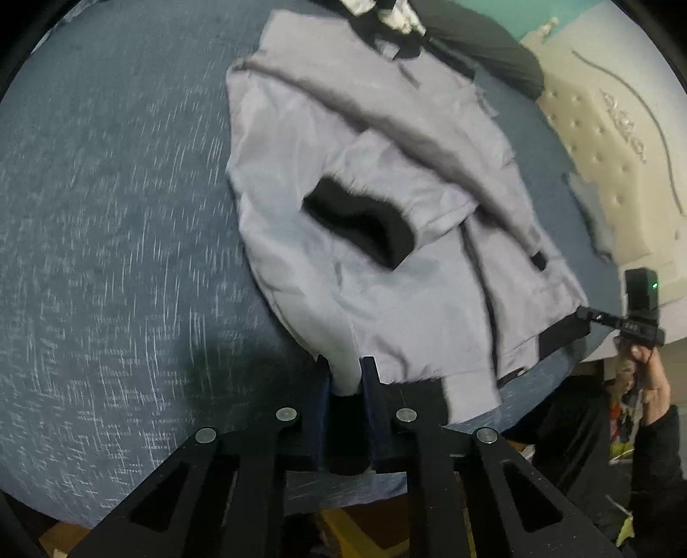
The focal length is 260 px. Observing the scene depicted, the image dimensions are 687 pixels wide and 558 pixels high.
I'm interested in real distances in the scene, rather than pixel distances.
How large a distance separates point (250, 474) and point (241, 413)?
3.07 inches

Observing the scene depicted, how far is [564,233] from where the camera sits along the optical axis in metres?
0.379

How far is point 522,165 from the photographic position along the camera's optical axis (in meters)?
0.384

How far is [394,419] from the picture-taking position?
6.9cm

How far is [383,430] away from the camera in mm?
68

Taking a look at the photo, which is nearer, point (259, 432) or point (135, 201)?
point (259, 432)

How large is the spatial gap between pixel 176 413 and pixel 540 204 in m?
0.547

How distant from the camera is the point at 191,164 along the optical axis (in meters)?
0.124

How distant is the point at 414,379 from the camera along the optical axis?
0.494 ft

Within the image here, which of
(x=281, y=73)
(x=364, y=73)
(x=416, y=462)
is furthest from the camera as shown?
(x=364, y=73)

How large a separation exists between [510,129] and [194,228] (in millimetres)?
670

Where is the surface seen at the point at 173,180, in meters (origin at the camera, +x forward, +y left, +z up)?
(0.115, 0.097, 0.062)

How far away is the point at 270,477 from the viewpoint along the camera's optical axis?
0.151 ft

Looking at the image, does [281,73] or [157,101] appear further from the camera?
[281,73]

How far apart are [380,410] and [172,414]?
101 millimetres

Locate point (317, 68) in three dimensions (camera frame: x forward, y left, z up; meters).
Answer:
(0.172, 0.026, 0.198)

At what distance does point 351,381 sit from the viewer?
98mm
